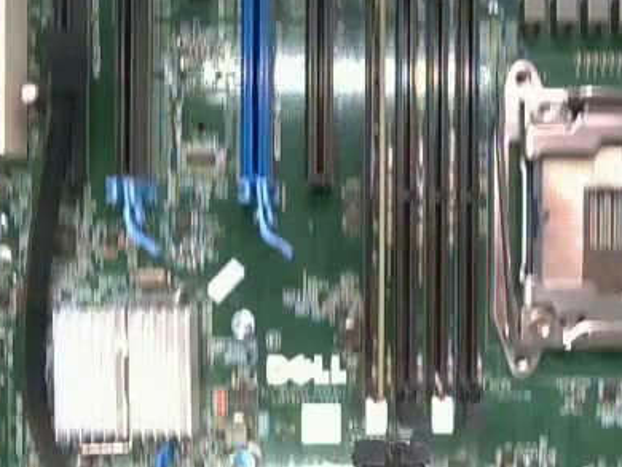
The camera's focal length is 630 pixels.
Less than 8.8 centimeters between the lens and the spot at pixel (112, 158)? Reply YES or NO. NO
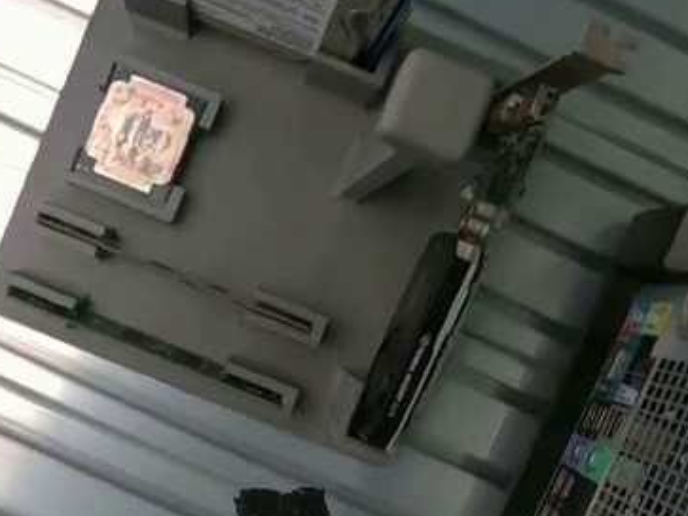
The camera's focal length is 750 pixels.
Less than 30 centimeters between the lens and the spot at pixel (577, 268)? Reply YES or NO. NO
